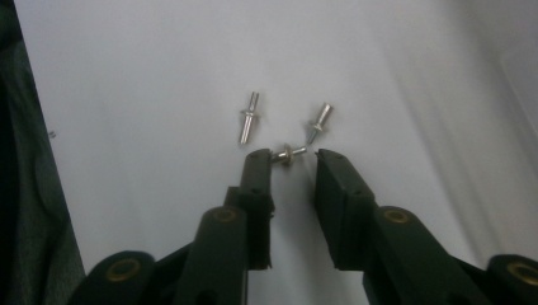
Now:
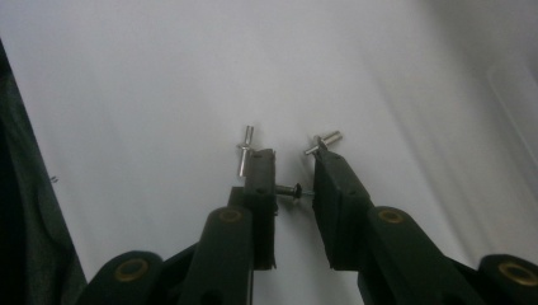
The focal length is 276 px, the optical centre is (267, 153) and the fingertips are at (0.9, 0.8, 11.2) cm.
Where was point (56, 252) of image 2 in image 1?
[49, 221]
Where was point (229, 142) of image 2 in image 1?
[231, 110]
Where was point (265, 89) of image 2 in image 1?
[273, 59]
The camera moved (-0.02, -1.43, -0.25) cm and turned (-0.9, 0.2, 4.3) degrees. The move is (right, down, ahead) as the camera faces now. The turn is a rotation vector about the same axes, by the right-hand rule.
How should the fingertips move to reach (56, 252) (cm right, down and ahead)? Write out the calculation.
Match in image 1: (49, 221)
Lens distortion: small
With the camera's turn undone = (49, 221) rotated by (0.9, -0.2, -4.3) degrees = (54, 233)
Parallax in y = 233 − 252 = -19 px
Pixels from centre = 233 − 153 = 80 px
Depth = (focal length × move down − pixels from centre × move ahead) ÷ parallax = (276 × (-1.43) − 80 × (-0.25)) ÷ (-19) = (-394.68 − (-20)) ÷ (-19) = -374.68 ÷ (-19) = 19.7 cm
Right of the camera = (x − centre x) × depth ÷ focal length = (56 − 267) × 19.7 ÷ 276 = -15.1 cm
Down from the camera = (y − centre y) × depth ÷ focal length = (252 − 153) × 19.7 ÷ 276 = 7.1 cm
From the fingertips = (right, down, depth) − fingertips = (-15.1, 7.1, 19.7) − (0.9, 0.8, 11.2) = (-16.0, 6.3, 8.5) cm
Between the fingers? no
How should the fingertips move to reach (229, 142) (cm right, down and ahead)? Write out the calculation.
Match in image 1: (231, 110)
Lens distortion: small
With the camera's turn undone = (231, 110) rotated by (0.9, -0.2, -4.3) degrees = (227, 108)
Parallax in y = 108 − 142 = -34 px
Pixels from centre = 108 − 153 = -45 px
Depth = (focal length × move down − pixels from centre × move ahead) ÷ parallax = (276 × (-1.43) − (-45) × (-0.25)) ÷ (-34) = (-394.68 − 11.25) ÷ (-34) = -405.93 ÷ (-34) = 11.9 cm
Right of the camera = (x − centre x) × depth ÷ focal length = (229 − 267) × 11.9 ÷ 276 = -1.6 cm
Down from the camera = (y − centre y) × depth ÷ focal length = (142 − 153) × 11.9 ÷ 276 = -0.5 cm
From the fingertips = (right, down, depth) − fingertips = (-1.6, -0.5, 11.9) − (0.9, 0.8, 11.2) = (-2.5, -1.3, 0.7) cm
Between the fingers? maybe
